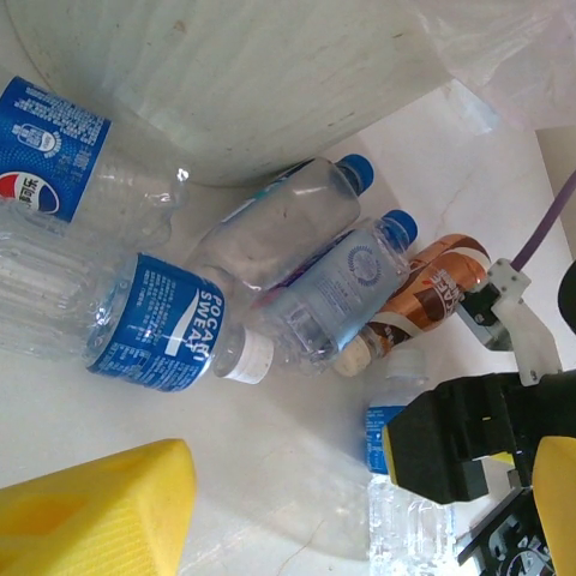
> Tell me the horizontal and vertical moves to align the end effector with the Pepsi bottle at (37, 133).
14.2 centimeters to the left / 4.4 centimeters up.
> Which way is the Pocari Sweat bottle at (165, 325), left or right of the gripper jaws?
Left.
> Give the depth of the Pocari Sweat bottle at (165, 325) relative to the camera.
21.9 centimeters.
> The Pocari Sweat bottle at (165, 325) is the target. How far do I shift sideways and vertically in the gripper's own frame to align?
9.1 centimeters to the left / 3.9 centimeters down.
